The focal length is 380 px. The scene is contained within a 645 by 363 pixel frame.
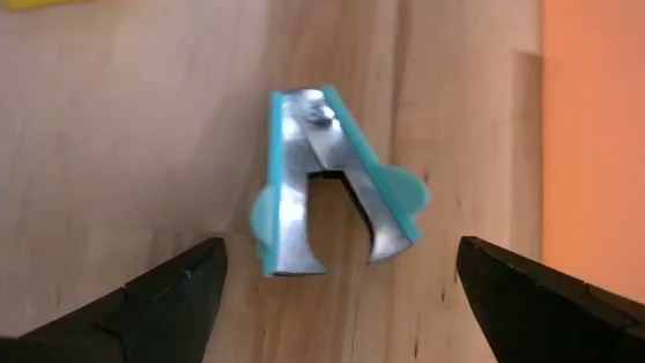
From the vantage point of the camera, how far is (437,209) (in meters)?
0.13

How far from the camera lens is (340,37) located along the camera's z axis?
12.8 cm

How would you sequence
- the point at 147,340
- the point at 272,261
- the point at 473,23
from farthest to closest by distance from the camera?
the point at 473,23
the point at 272,261
the point at 147,340

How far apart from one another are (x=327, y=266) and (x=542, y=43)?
118 millimetres

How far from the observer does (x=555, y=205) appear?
13.9 cm

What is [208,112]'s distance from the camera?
0.12 meters

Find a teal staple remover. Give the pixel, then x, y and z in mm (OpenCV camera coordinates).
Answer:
[294, 153], at (-8, -8, 105)

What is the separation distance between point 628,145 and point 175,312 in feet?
0.56

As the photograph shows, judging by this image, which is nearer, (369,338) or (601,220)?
(369,338)

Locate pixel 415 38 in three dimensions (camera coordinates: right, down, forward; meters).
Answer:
(0.033, -0.051, 0.135)

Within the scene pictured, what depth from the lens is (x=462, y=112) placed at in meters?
0.14

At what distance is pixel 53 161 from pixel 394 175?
3.86 inches

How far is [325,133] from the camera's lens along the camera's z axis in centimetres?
10.8

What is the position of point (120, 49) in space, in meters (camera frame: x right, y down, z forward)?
(-0.061, -0.040, 0.112)

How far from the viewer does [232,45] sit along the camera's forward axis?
0.12 meters

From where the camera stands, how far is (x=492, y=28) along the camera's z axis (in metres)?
0.14

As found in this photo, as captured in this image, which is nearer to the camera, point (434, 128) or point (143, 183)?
point (143, 183)

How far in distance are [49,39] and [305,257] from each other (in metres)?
0.10
